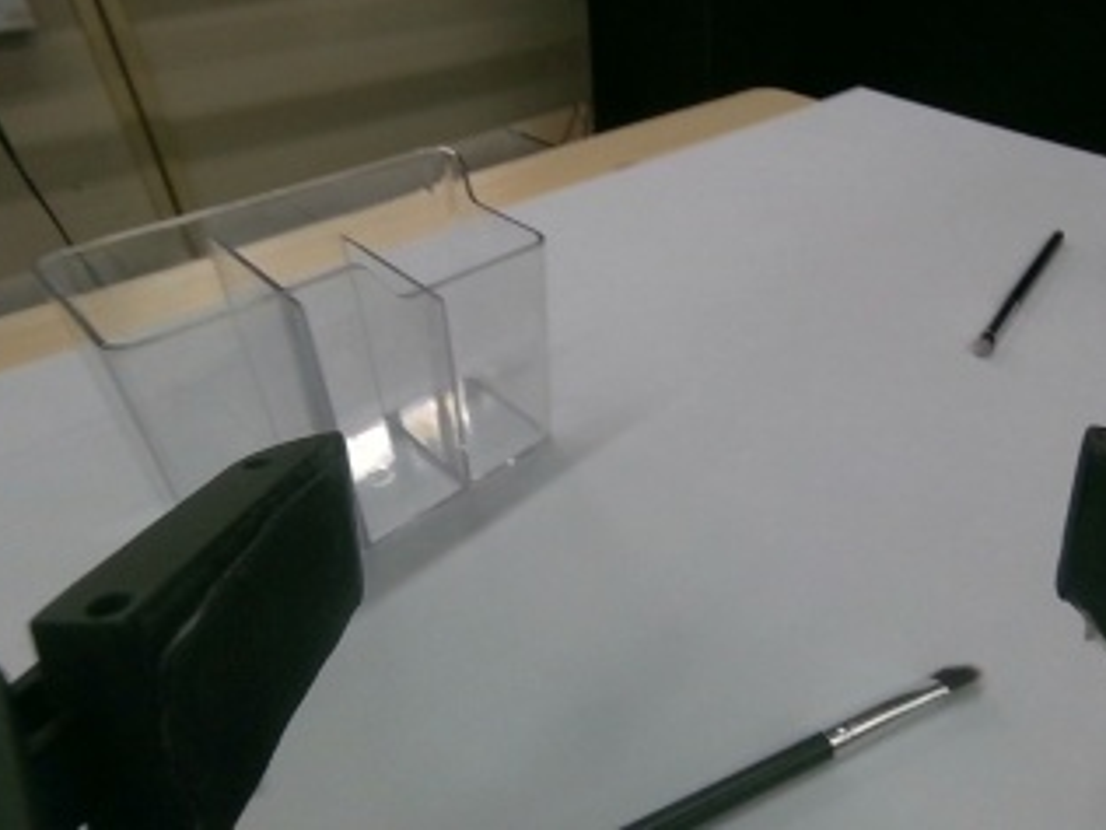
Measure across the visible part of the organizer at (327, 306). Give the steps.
Actual size ≈ 12.5 cm
Edges: (129, 418), (544, 305)
Size in pixels = √((544 - 129)² + (418 - 305)²) = 430 px
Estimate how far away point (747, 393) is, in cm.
32.5
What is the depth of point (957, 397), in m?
0.326
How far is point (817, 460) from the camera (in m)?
0.293
